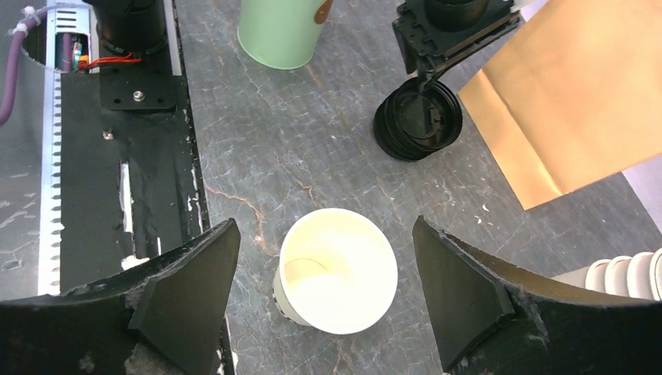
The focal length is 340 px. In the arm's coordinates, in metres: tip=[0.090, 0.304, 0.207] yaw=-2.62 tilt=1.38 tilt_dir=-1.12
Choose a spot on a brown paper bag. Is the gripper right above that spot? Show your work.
Brown paper bag: pixel (561, 98)
Going straight down, the gripper lands at: (285, 272)
Gap right in the image ≈ 0.325 m
Gap up in the image ≈ 0.232 m
Image right, in the arm's axes = (cos(yaw), sin(yaw)) = (cos(-2.62), sin(-2.62)) = (-0.867, -0.498)
Image up, in the arm's axes = (-sin(yaw), cos(yaw)) = (0.498, -0.867)
Move = gap right × image right + gap up × image up = 0.325 × (-0.867, -0.498) + 0.232 × (0.498, -0.867) = (-0.166, -0.363) m
Target = tip + move = (0.090, 0.304) + (-0.166, -0.363) = (-0.076, -0.059) m
Length of the move = √((-0.166)² + (-0.363)²) = 0.399 m
Lined up (within 0.02 m)? 0.399 ≥ 0.02, so no
